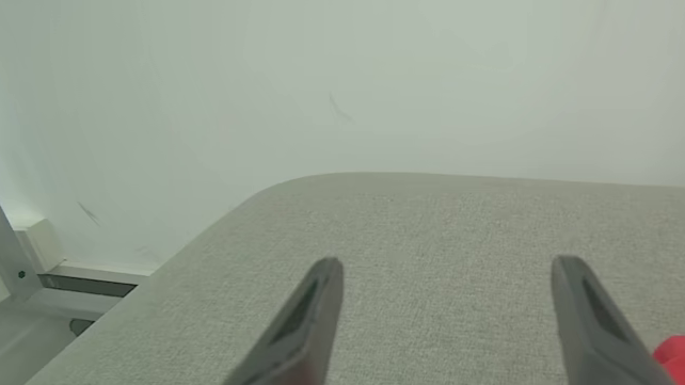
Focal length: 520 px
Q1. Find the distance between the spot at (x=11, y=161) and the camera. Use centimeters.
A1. around 98.1cm

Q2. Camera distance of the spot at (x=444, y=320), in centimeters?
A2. around 28.9cm

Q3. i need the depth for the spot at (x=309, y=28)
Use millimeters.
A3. around 684mm

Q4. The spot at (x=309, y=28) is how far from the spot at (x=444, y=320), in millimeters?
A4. around 490mm

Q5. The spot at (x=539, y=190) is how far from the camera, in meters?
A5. around 0.430m

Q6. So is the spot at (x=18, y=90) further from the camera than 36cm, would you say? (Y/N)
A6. Y

